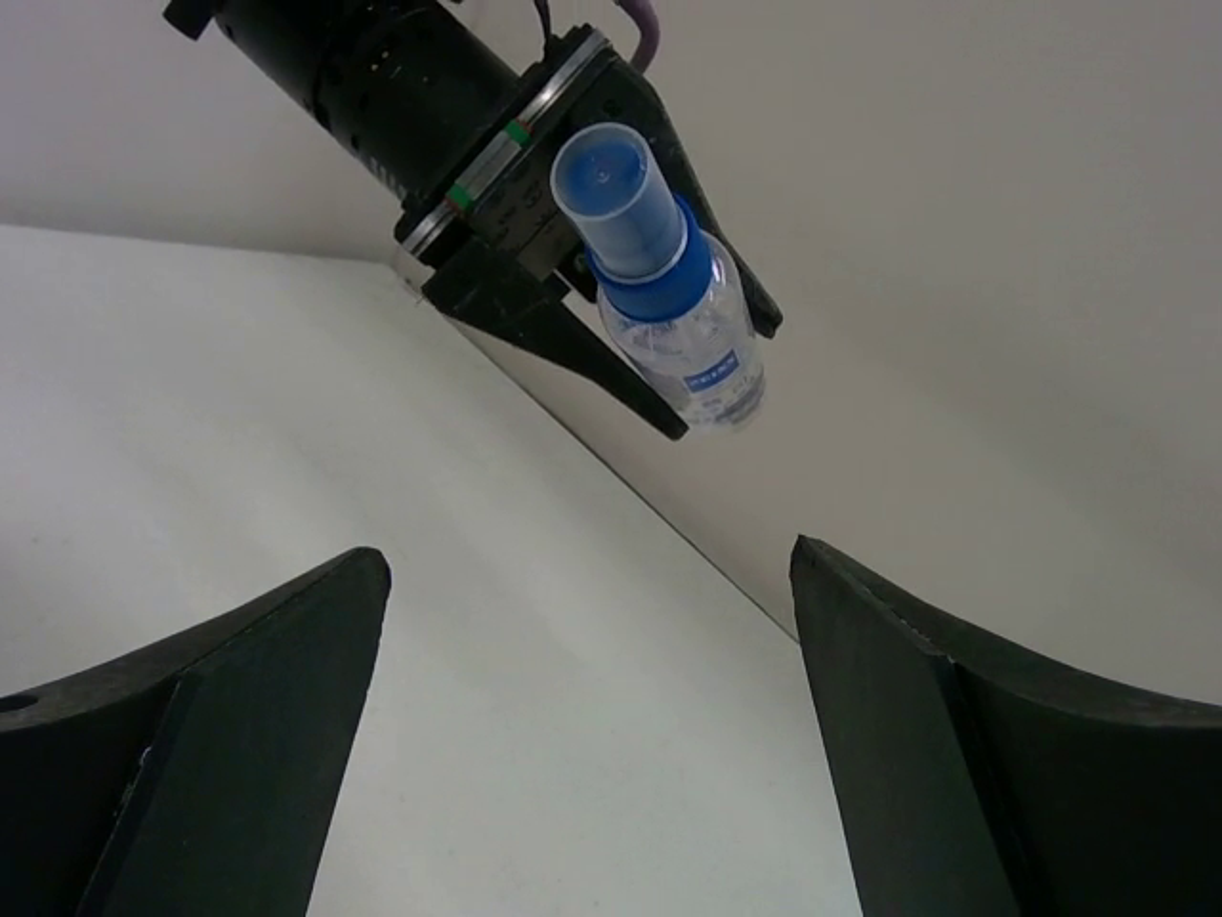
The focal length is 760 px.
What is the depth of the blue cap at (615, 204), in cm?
12.5
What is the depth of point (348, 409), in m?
0.571
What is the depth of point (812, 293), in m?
0.631
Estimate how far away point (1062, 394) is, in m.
0.540
